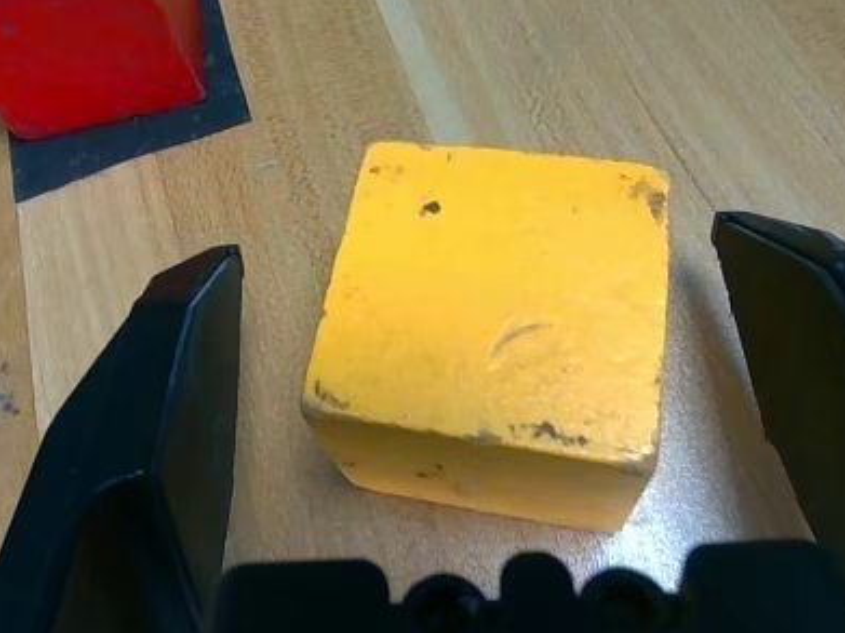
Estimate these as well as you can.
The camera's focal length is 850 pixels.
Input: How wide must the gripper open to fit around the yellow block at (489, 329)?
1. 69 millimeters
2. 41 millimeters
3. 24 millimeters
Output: 2
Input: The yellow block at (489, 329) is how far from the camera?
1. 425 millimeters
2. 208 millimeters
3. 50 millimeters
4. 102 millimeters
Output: 4
